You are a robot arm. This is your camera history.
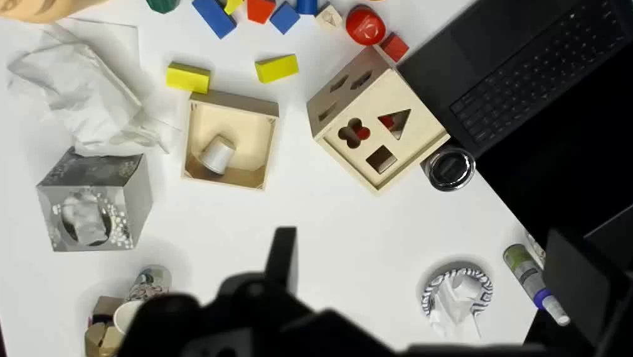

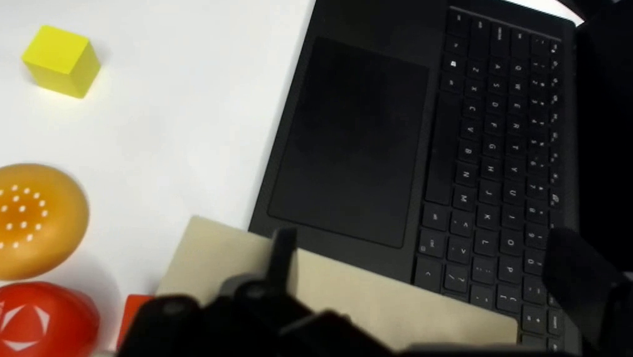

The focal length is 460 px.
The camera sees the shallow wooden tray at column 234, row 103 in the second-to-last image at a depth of 71 cm.
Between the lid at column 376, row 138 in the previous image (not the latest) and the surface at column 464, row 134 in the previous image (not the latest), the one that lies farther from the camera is the surface at column 464, row 134 in the previous image (not the latest).
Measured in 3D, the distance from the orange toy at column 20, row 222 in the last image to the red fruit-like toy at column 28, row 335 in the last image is 7 cm.
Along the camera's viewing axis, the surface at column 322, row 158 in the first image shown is 80 cm out.
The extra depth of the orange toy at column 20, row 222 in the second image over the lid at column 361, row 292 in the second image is 10 cm.
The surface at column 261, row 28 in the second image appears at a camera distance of 36 cm.
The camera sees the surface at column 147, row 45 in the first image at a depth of 69 cm.
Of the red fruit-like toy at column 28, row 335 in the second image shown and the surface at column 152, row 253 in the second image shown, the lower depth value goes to the red fruit-like toy at column 28, row 335 in the second image shown.
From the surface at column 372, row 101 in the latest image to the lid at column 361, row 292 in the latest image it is 21 cm.
